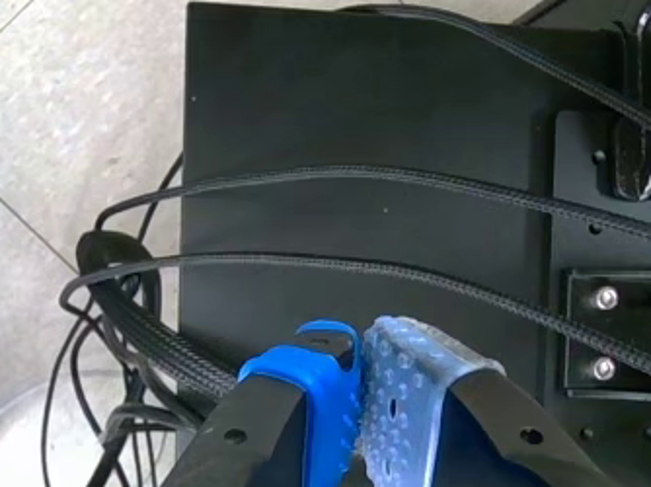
Q: What is the distance between the camera and the spot at pixel (312,152)? Don't use digits.
A: thirty-three centimetres
Q: Give the depth of the spot at pixel (579,150) relative to the camera. Don't use digits.
A: thirty-four centimetres
Q: Could you check which is nearer to the camera, the spot at pixel (234,115) or the spot at pixel (145,76)?
A: the spot at pixel (234,115)
Q: Could you estimate how far the spot at pixel (616,458) is from the camera? Don't use digits.
A: thirty-four centimetres
Q: Between the spot at pixel (234,115) and the spot at pixel (384,359), how far is it? Don't use digits.
A: twenty-three centimetres
Q: depth from camera for the spot at pixel (384,359)
Don't use digits.
A: eleven centimetres
Q: What's the z-distance of the spot at pixel (392,410) from the camera? Don't use digits.
A: eleven centimetres
Q: Say how far the spot at pixel (312,152) is from the spot at pixel (392,410). Don't use digits.
A: twenty-three centimetres
